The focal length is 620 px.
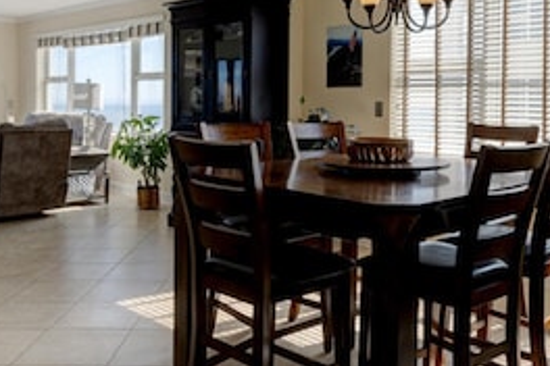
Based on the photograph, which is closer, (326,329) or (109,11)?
(326,329)

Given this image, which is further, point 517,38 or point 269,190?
point 517,38

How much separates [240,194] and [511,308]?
991mm

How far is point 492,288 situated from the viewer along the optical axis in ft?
6.81

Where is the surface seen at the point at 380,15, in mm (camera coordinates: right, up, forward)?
(801, 1276, 4532)

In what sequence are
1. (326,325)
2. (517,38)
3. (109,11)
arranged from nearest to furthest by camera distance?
1. (326,325)
2. (517,38)
3. (109,11)

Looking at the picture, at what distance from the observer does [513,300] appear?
210cm

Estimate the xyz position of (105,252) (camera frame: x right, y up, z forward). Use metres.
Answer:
(-1.21, -0.47, 4.66)

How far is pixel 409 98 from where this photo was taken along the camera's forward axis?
442 cm

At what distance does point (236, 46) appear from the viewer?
4.94 meters

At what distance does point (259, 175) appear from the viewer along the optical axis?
1909mm

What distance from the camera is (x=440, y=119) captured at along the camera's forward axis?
14.0 ft

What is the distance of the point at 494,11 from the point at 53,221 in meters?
4.14

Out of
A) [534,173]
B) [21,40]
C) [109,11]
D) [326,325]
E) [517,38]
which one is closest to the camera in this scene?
[534,173]

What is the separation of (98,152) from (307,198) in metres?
5.30

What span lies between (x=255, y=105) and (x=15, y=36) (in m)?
5.92

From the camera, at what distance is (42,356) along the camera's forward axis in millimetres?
2915

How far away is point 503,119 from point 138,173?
16.0ft

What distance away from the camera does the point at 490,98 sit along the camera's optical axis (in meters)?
3.96

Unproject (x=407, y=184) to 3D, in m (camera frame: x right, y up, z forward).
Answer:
(0.47, 0.01, 2.20)

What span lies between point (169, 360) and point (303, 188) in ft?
4.02

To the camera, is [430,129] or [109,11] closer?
[430,129]

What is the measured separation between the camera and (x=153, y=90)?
289 inches
